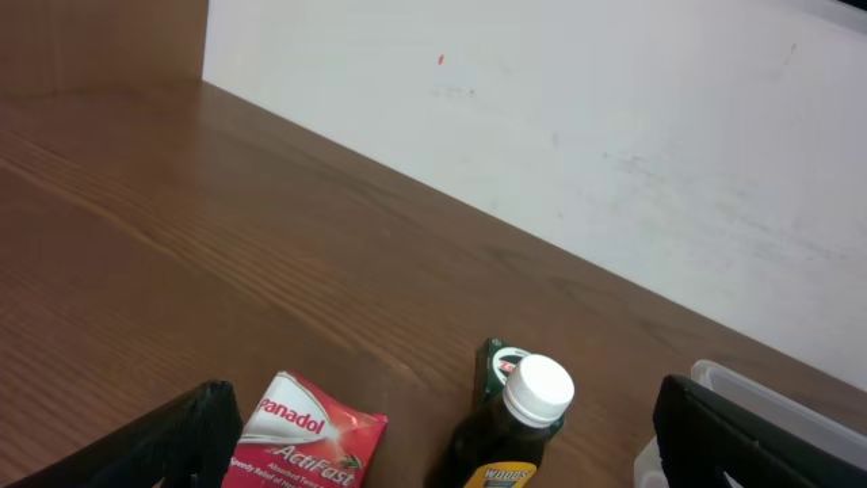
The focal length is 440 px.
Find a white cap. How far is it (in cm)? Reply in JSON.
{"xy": [539, 388], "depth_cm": 20.4}
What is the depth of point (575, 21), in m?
0.501
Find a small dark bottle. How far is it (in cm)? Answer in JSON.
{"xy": [492, 458], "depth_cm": 21.7}
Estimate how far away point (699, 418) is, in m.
0.080
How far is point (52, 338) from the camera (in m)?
0.257
